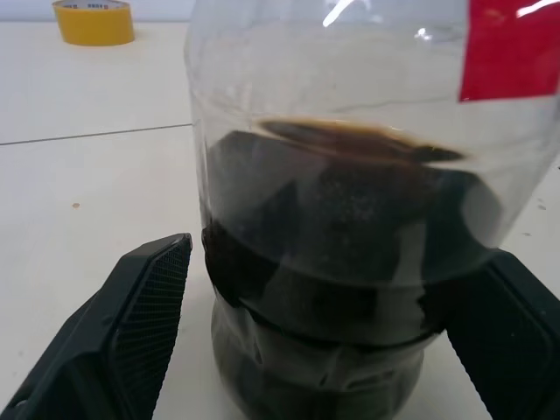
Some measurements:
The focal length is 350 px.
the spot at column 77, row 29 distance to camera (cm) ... 40.9
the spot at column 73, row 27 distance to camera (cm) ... 40.8
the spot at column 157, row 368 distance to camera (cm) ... 7.3
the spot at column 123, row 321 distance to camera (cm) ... 6.2
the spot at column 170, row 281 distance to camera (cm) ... 8.3
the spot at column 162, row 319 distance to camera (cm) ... 7.7
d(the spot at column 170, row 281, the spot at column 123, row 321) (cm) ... 2.1
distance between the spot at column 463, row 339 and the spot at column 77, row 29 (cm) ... 50.4
